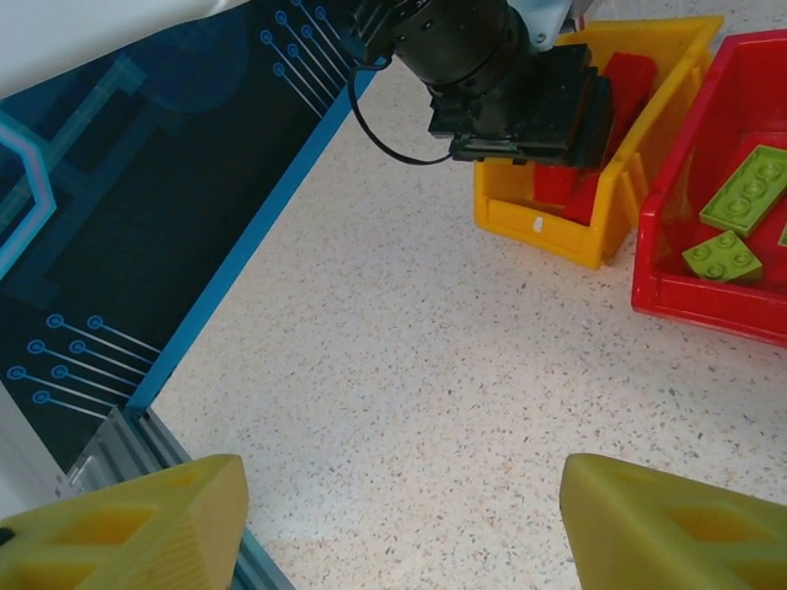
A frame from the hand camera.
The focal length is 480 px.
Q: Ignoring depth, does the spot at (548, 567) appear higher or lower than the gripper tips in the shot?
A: lower
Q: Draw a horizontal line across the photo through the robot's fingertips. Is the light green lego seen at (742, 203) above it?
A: yes
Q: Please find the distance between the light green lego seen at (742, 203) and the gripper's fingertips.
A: around 33.5 centimetres
